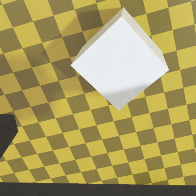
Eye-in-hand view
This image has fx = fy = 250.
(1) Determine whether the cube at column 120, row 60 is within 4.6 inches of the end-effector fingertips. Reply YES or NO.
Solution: YES
